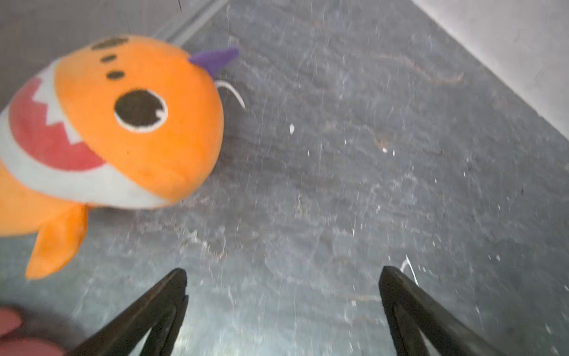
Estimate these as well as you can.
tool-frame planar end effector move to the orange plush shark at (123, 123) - 0.083 meters to the left / 0.062 meters up
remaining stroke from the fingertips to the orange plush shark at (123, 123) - 0.040 meters
